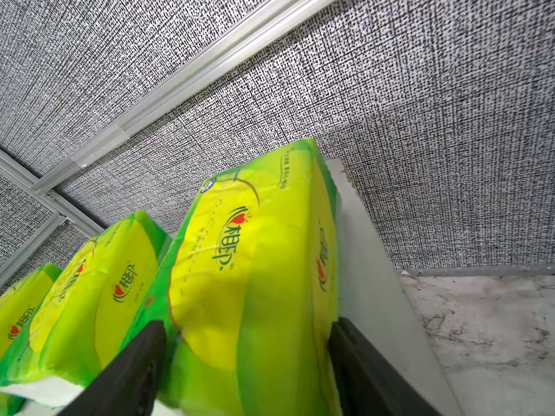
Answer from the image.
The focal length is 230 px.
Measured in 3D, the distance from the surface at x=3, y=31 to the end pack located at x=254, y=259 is 22 in.
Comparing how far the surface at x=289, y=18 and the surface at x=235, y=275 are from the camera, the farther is the surface at x=289, y=18.
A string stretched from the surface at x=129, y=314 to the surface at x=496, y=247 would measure 21 in.
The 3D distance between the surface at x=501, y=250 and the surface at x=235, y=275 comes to 20 in.
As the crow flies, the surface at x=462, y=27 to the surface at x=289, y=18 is 7 in.
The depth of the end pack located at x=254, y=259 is 4 in.
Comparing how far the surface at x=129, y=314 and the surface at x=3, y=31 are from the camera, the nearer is the surface at x=129, y=314.
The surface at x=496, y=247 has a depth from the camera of 17 in.
